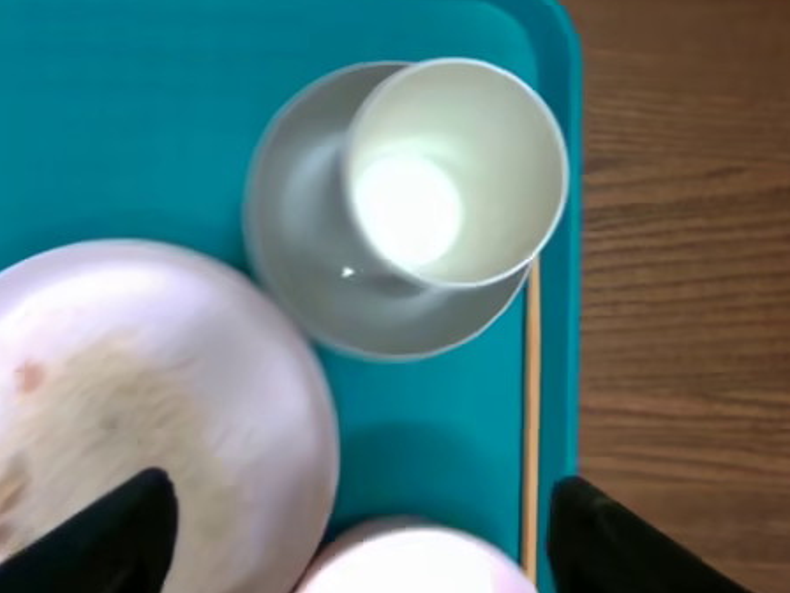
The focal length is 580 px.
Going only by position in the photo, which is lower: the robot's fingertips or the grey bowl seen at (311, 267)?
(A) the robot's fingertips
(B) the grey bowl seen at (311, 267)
A
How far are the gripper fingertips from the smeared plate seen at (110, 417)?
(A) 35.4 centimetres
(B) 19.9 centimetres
B
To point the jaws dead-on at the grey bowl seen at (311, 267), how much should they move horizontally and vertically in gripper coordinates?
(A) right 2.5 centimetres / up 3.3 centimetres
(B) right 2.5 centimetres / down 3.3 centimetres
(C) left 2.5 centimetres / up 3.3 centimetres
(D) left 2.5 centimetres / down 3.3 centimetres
D
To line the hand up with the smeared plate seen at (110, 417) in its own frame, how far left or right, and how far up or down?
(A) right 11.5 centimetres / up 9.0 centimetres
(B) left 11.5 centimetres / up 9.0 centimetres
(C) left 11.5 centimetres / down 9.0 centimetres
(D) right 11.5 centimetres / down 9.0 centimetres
C
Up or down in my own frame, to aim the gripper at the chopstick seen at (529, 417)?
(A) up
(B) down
B
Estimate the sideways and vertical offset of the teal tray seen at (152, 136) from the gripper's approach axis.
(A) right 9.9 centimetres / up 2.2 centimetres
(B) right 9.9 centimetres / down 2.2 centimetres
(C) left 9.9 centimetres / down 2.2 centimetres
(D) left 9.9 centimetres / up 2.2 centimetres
D
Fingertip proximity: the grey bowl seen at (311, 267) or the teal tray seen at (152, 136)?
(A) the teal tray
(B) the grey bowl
B
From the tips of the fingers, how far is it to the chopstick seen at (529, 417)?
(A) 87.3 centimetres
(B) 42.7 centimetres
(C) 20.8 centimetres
C
